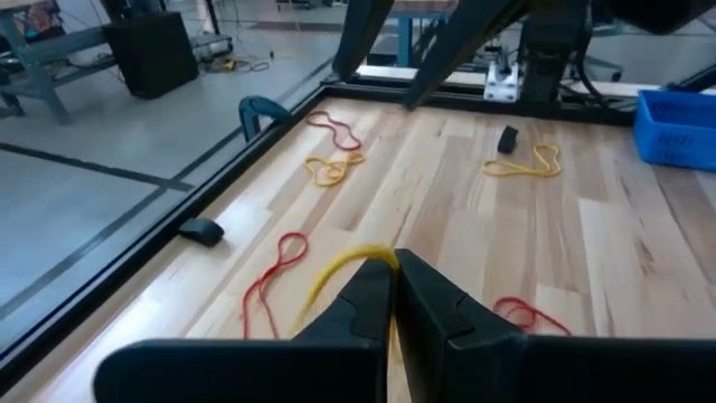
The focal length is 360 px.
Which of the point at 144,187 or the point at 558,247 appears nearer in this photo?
the point at 558,247

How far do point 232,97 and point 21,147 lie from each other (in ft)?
4.865

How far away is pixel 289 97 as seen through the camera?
118.11 inches

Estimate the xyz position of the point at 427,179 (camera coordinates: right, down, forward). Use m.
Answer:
(0.084, -0.031, 0.453)

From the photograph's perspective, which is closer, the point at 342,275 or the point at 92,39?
the point at 342,275

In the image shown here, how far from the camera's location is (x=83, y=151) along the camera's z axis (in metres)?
2.428

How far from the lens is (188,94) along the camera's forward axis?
315.5 centimetres

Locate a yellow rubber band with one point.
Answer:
[338, 266]

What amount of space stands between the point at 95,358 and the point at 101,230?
1828mm

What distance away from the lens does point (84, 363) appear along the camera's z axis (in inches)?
11.03

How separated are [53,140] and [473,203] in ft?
10.528

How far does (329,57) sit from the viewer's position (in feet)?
12.426

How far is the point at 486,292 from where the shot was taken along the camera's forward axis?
0.314m

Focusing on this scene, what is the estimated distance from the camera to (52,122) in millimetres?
2814

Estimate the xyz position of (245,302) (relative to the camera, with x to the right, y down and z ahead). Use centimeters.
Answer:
(-10.1, 8.6, 31.9)

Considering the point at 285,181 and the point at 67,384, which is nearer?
the point at 67,384

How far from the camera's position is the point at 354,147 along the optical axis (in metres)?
0.524

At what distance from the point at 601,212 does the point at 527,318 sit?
0.178m
